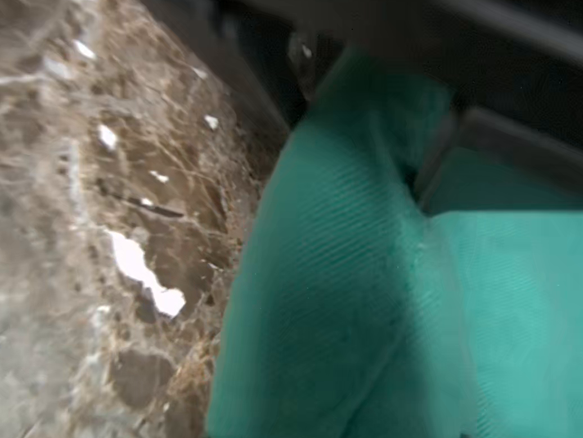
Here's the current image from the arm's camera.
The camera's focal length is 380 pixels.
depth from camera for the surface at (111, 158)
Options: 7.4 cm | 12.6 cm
12.6 cm
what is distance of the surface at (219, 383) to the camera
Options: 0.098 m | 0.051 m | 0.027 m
0.098 m
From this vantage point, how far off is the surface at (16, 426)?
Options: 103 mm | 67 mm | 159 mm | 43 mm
103 mm
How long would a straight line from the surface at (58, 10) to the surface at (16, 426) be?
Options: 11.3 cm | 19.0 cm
11.3 cm
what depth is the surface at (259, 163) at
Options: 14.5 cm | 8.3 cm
14.5 cm
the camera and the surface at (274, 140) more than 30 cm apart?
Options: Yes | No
No
